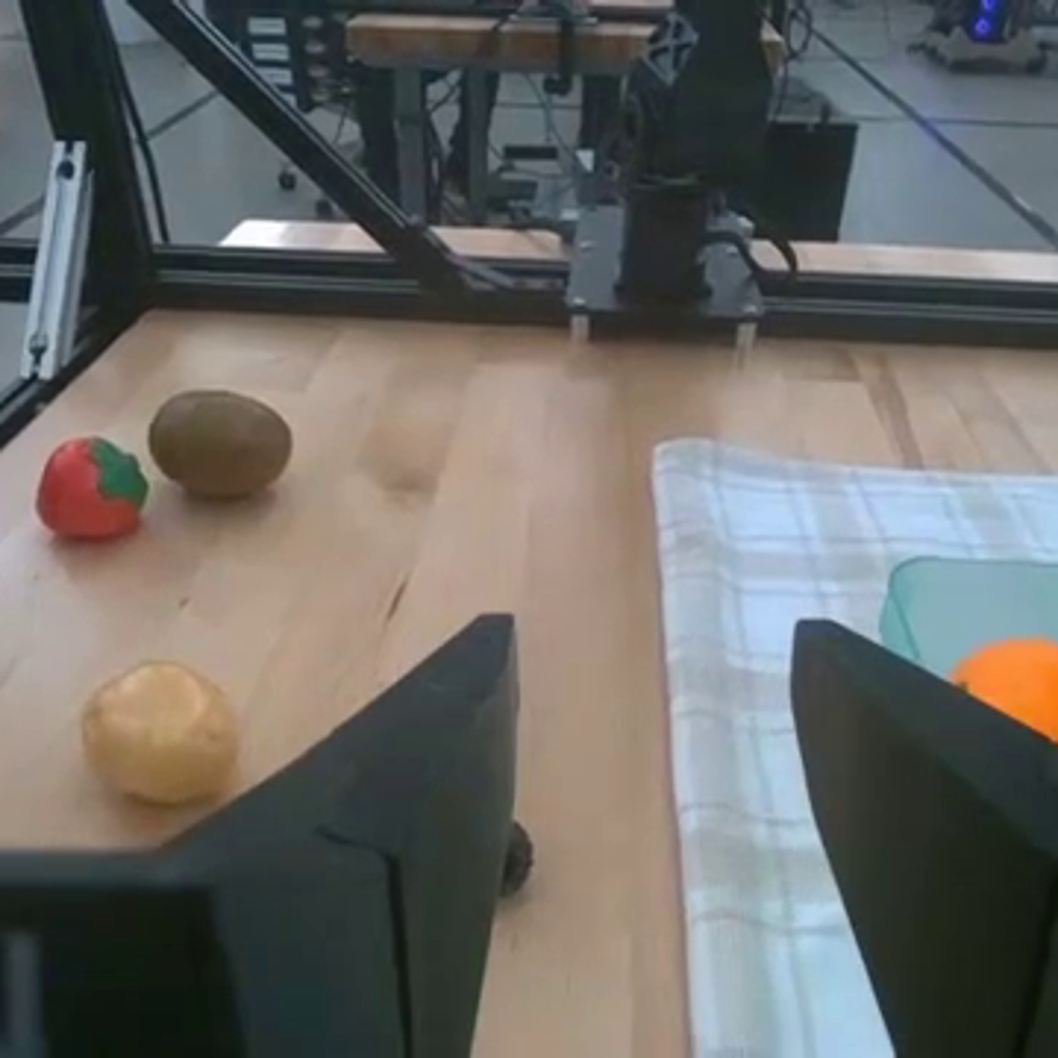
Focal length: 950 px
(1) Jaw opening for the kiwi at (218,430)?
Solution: about 2.6 inches
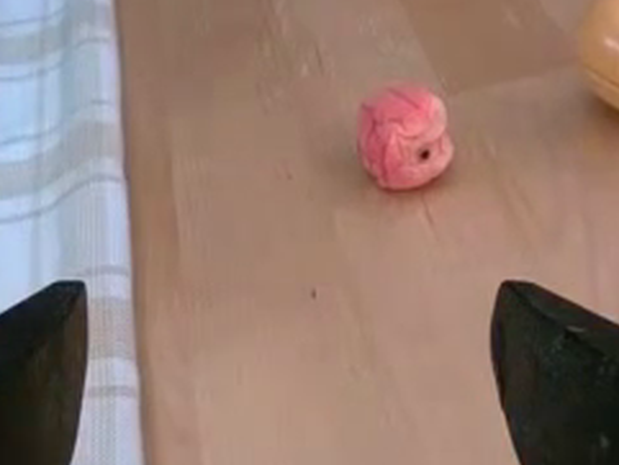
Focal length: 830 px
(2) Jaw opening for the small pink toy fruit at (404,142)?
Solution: about 1.0 inches
